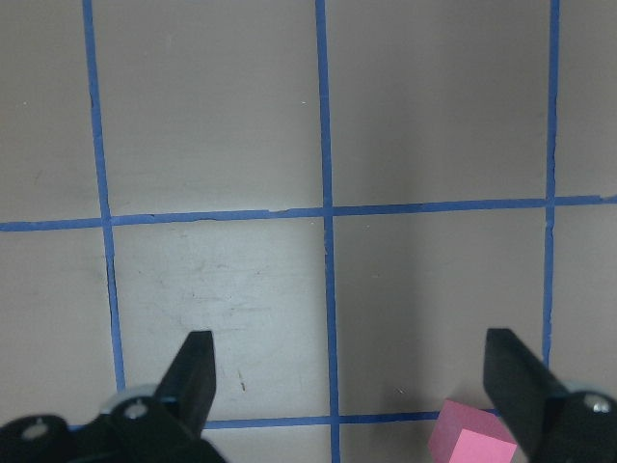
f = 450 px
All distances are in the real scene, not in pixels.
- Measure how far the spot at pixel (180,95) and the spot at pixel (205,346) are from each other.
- 15.5 inches
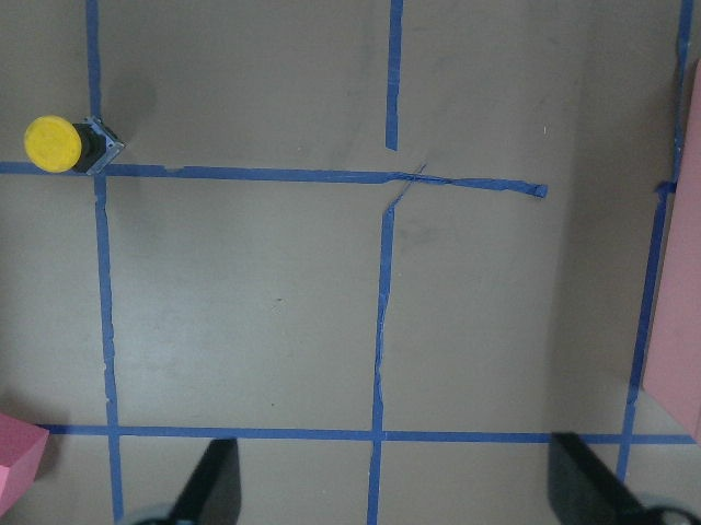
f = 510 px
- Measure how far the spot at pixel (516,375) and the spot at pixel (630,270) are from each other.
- 5.5 inches
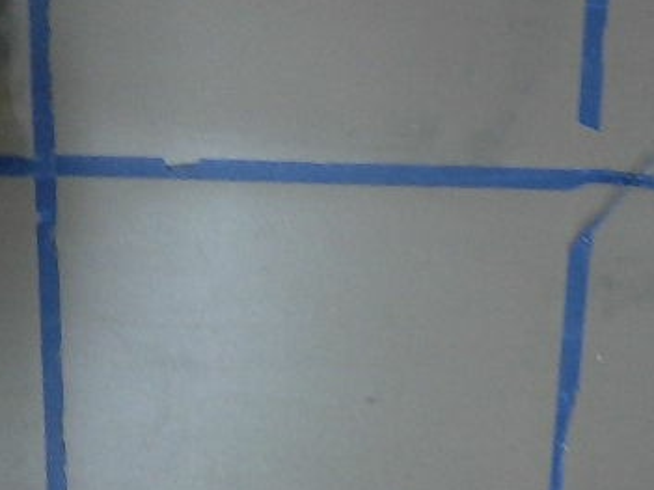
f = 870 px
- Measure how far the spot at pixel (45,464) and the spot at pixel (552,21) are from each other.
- 12.5 inches
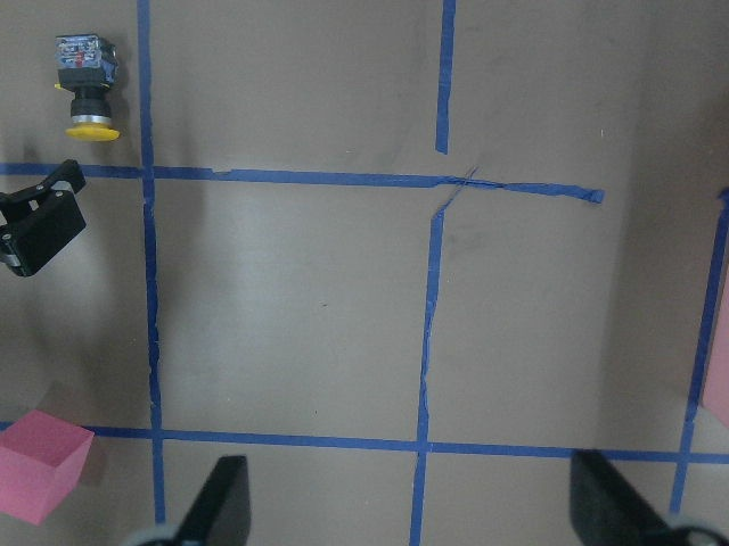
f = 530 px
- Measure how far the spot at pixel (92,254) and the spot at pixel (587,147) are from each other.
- 16.8 inches
